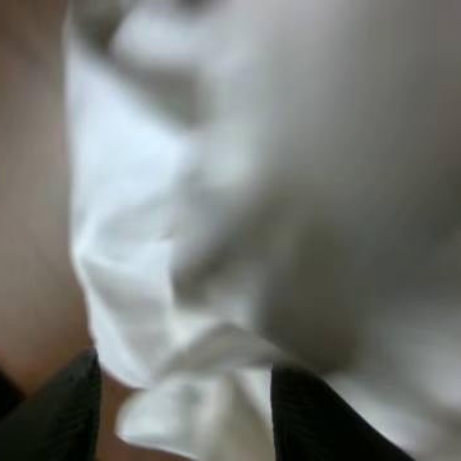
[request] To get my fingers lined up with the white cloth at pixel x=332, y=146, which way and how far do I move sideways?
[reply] right: 49 mm
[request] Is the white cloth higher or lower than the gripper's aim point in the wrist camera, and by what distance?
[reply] up: 38 mm
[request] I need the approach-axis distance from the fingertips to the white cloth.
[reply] around 67 mm
